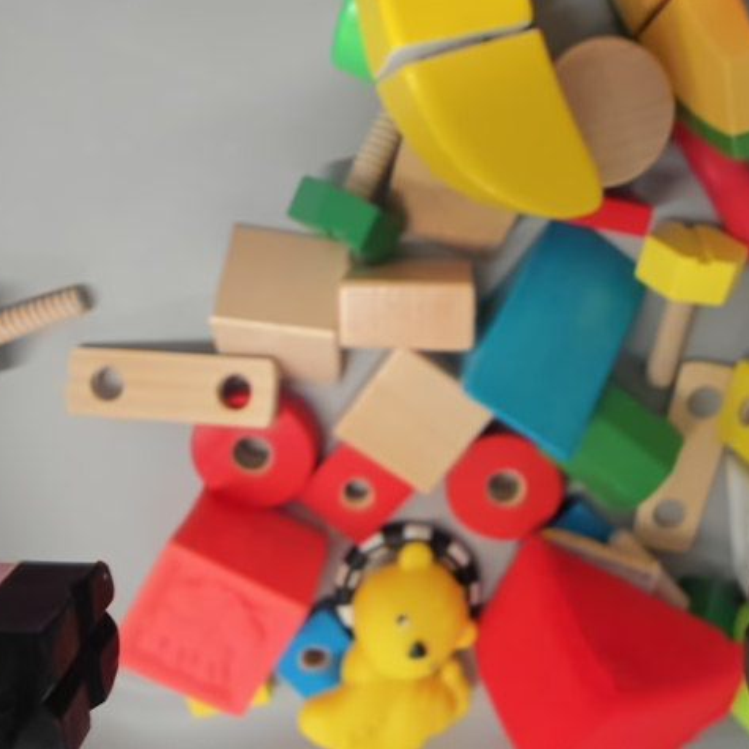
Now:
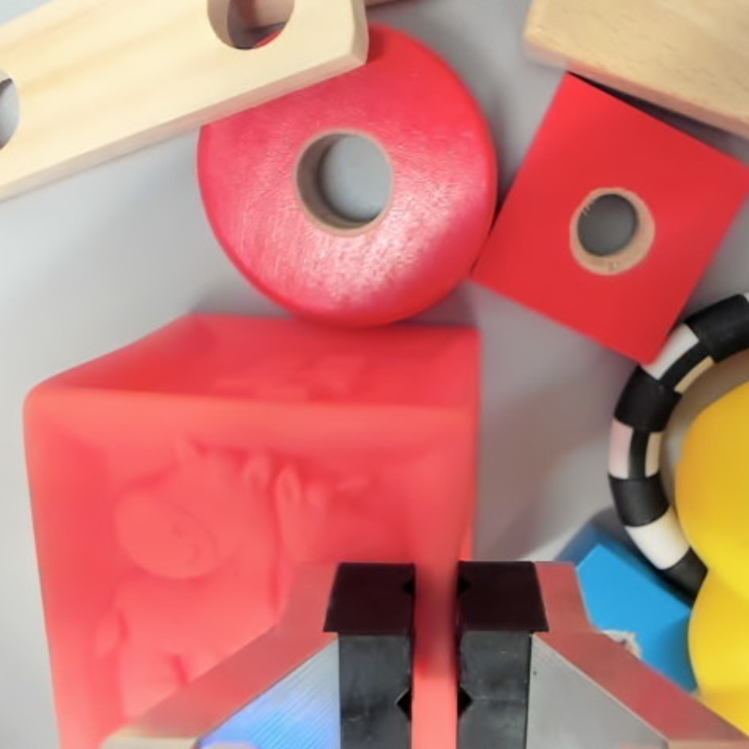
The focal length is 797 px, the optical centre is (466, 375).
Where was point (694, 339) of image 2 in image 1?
[381, 540]
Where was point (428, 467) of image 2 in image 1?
[249, 589]
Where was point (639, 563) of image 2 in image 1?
[337, 621]
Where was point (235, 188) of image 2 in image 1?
[206, 446]
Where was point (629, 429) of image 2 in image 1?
[348, 567]
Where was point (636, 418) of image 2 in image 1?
[351, 563]
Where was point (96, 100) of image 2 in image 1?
[159, 402]
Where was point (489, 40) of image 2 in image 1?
[328, 403]
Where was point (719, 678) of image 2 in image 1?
[350, 677]
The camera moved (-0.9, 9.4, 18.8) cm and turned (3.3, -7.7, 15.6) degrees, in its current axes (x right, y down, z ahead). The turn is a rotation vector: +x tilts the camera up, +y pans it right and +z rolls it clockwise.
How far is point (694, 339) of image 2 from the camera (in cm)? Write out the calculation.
Match in image 1: (381, 540)
Lens distortion: small
Corrected for the turn = (381, 540) rotated by (-3.3, 7.7, -15.6) degrees = (541, 590)
Shift in y = 590 - 339 = 251 px
Pixels from centre = 590 - 375 = 215 px
Depth = (focal length * move down - pixels from centre * move ahead) / shift = (797 * 9.4 - 215 * 18.8) / 251 = (7491.8 - 4042) / 251 = 3449.8 / 251 = 13.7 cm
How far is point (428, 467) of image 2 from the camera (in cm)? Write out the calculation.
Match in image 1: (249, 589)
Lens distortion: small
Corrected for the turn = (249, 589) rotated by (-3.3, 7.7, -15.6) degrees = (427, 670)
Shift in y = 670 - 467 = 203 px
Pixels from centre = 670 - 375 = 295 px
Depth = (focal length * move down - pixels from centre * move ahead) / shift = (797 * 9.4 - 295 * 18.8) / 203 = (7491.8 - 5546) / 203 = 1945.8 / 203 = 9.6 cm
